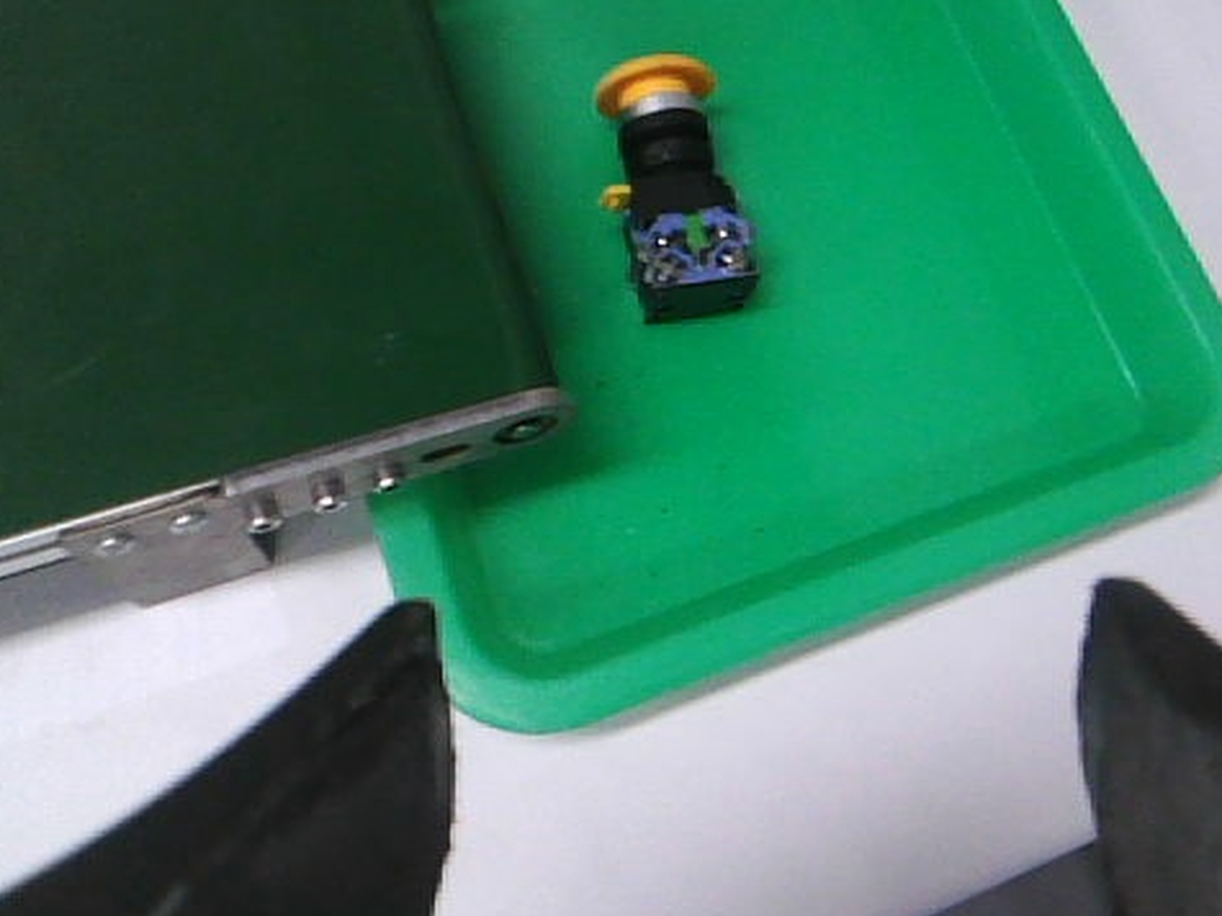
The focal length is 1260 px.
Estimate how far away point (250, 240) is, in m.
0.31
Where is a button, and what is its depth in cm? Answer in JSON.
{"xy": [675, 191], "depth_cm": 37.6}
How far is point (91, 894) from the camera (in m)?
0.07
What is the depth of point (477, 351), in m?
0.31
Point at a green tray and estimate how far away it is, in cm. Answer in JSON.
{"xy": [1074, 304], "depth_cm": 42.5}
